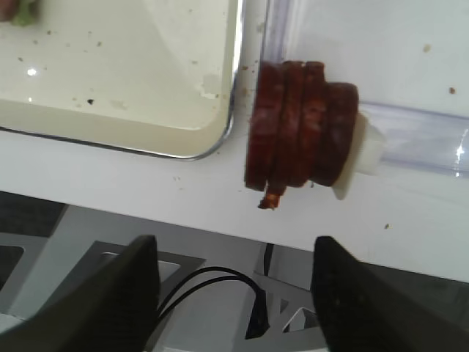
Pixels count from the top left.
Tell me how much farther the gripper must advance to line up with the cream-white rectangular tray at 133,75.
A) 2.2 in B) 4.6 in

B

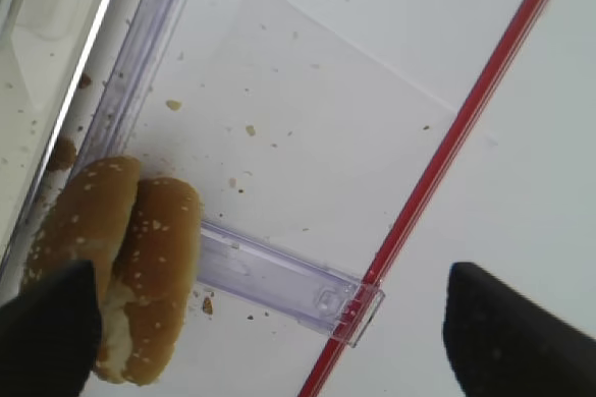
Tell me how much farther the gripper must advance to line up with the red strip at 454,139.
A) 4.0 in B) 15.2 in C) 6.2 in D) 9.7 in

C

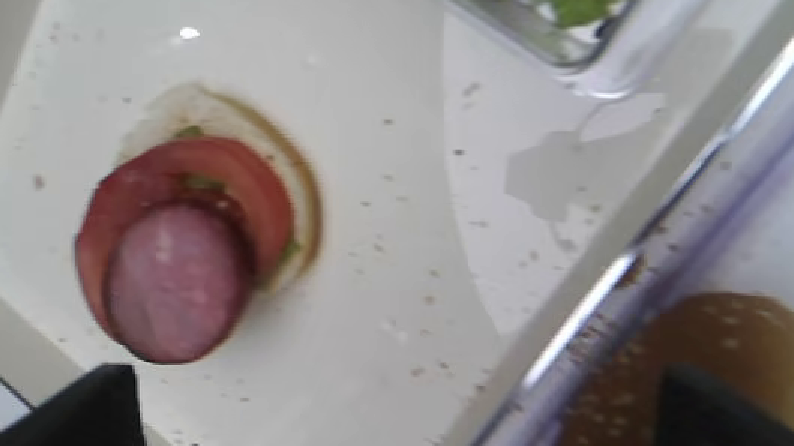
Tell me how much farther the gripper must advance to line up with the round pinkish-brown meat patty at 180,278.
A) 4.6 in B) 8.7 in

A

